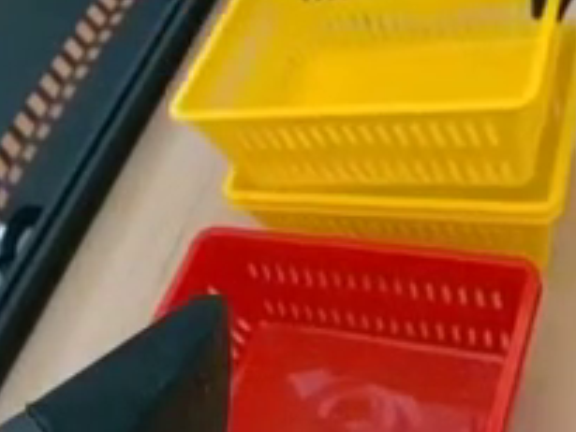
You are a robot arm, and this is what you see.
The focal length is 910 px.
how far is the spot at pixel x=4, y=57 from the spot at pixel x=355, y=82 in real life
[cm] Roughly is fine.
Approx. 210 cm.
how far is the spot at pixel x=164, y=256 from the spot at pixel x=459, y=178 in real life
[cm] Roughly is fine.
Approx. 19 cm.
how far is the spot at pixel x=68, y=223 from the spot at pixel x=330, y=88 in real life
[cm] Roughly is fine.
Approx. 17 cm.
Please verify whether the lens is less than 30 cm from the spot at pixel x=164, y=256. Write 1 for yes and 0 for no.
0
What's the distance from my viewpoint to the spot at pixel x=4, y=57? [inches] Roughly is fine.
Approx. 94 in.
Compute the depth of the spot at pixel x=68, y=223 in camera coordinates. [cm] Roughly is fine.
Approx. 52 cm.
